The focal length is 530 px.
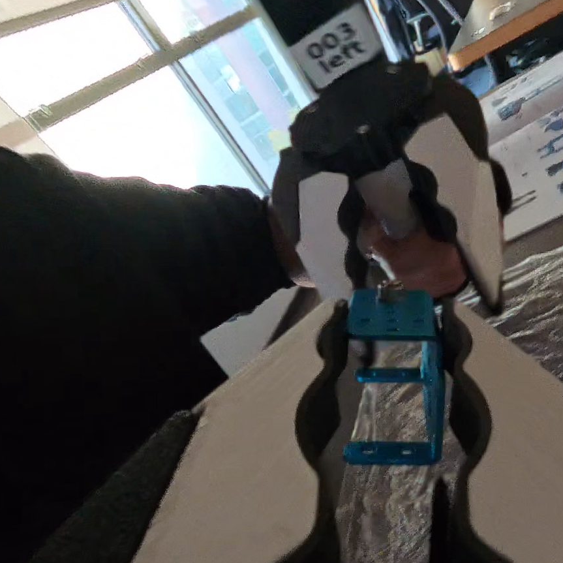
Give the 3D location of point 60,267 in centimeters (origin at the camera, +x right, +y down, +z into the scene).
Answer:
(-12.8, -0.3, 37.2)

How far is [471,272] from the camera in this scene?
0.170 meters

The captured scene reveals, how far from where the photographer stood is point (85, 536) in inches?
2.96

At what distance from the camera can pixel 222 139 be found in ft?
10.473

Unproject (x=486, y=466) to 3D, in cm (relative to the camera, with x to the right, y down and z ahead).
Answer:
(3.2, 2.9, 7.4)

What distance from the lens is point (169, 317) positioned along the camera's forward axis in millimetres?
412

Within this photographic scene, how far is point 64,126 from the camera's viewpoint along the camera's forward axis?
2.430 m

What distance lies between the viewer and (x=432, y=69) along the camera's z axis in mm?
4642

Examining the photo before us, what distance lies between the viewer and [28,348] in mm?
334

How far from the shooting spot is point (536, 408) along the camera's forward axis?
0.275 ft

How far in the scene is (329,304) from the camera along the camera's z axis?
0.422 ft
